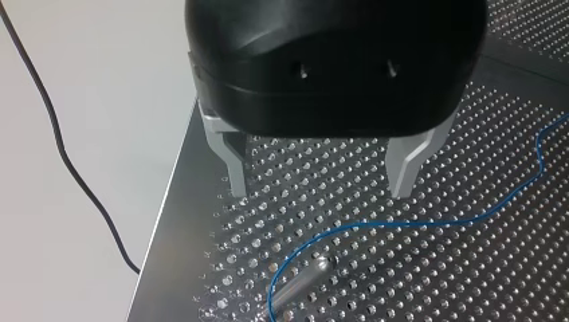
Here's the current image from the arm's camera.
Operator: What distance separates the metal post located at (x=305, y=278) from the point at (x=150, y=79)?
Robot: 94.9 centimetres
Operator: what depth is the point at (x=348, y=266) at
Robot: 40.6 centimetres
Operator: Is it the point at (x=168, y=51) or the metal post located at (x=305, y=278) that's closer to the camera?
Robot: the metal post located at (x=305, y=278)
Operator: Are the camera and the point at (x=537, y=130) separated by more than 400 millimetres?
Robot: yes
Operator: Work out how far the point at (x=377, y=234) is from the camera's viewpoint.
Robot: 43.3 centimetres
